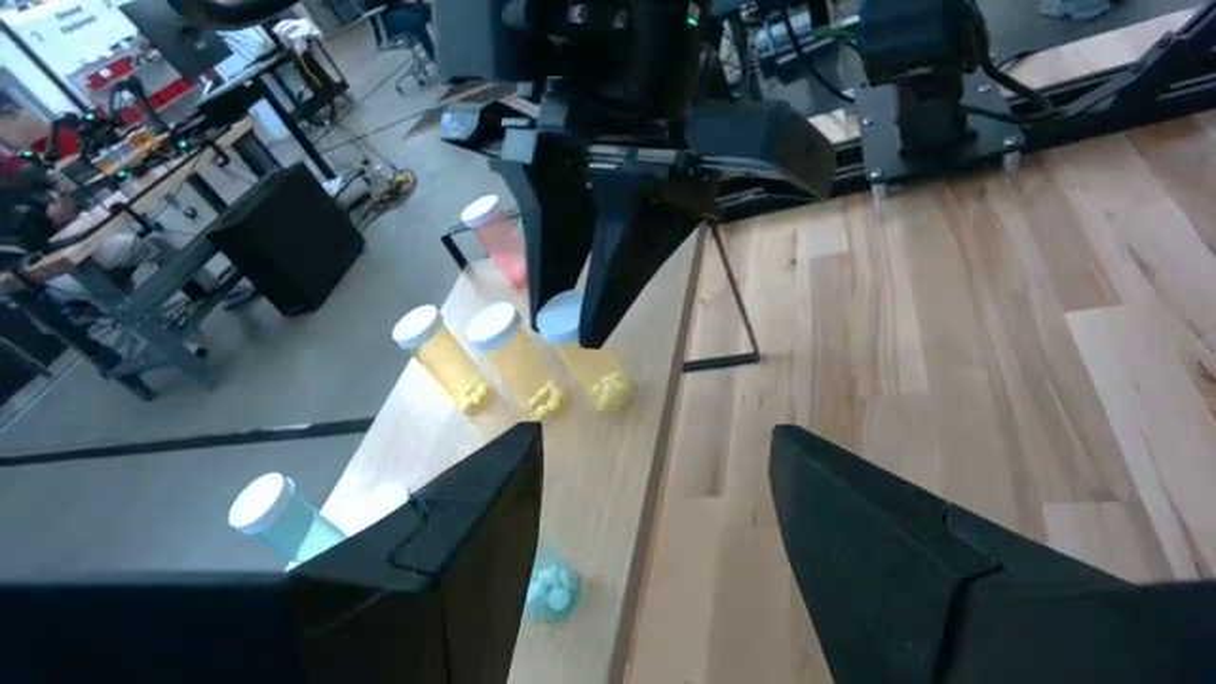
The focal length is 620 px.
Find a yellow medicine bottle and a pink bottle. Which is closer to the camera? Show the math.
Yellow medicine bottle: pixel (424, 335), depth ≈ 31.3 cm
Pink bottle: pixel (483, 215), depth ≈ 39.2 cm
Comparison: 31.3 < 39.2
Answer: yellow medicine bottle
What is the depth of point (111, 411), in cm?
322.5
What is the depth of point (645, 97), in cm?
24.5
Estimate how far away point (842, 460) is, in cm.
9.0
